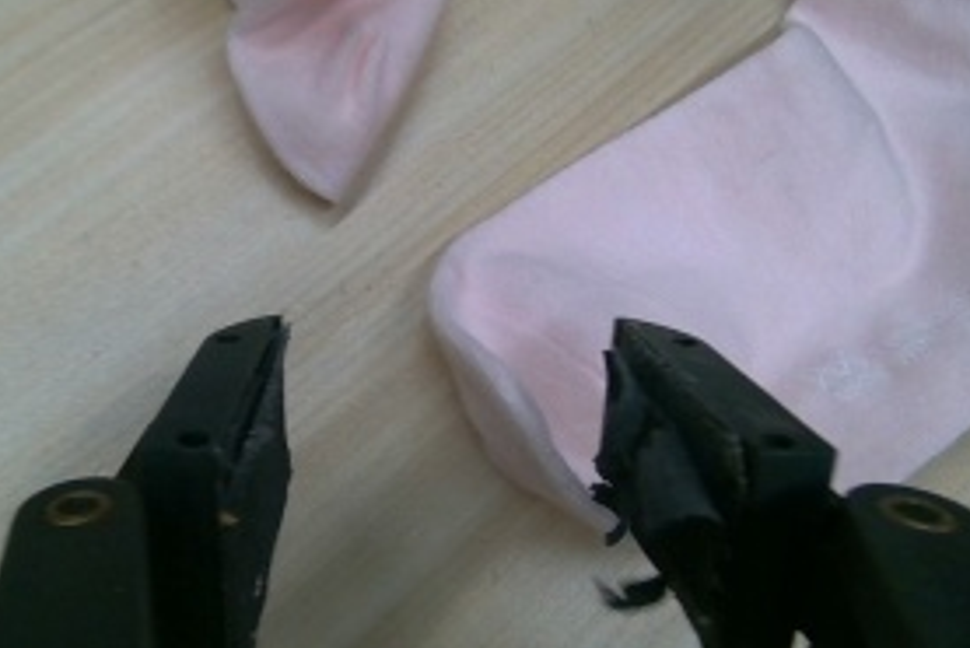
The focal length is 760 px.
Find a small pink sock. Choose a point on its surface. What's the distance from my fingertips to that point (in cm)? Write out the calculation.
Where the fingertips would meet: pixel (446, 390), depth ≈ 11.4 cm
Small pink sock: pixel (852, 215), depth ≈ 14.6 cm
Forward = object depth - fingertip depth = 14.6 - 11.4 = 3.2 cm
Right of the fingertips ≈ 8.2 cm
Down from the fingertips ≈ -3.2 cm
Distance = sqrt(forward^2 + right^2 + down^2) = sqrt(3.2^2 + 8.2^2 + (-3.2)^2) = 9.4 cm
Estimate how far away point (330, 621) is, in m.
0.12
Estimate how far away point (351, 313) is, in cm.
13.3
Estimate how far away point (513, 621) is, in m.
0.12
